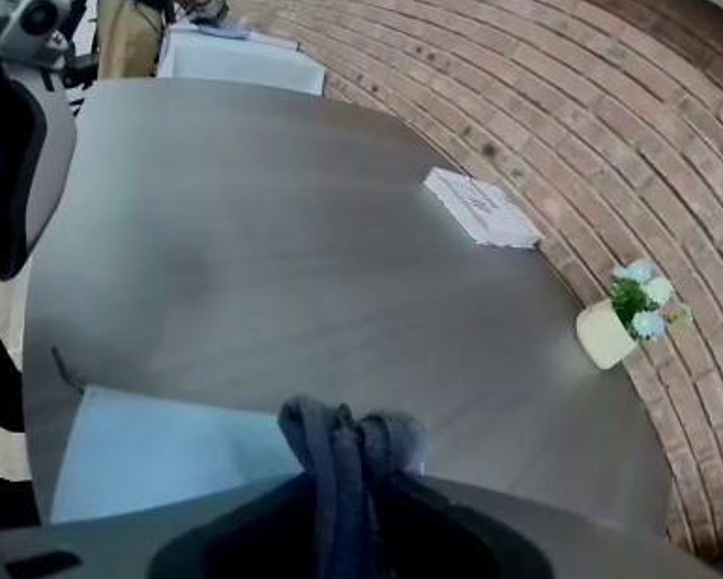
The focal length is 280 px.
Operator: How far away does the cloth near (339, 460) sit from the point where this was shot (centimetres)? Leave out the unit.
Robot: 8.9
Operator: Which is further off, the small potted plant near (611, 325) or pixel (504, 145)?
Robot: pixel (504, 145)
Operator: Can you tell how much farther the camera is from pixel (276, 92) than from pixel (562, 366) (centimetres)? Leave out the unit.
Robot: 24.2
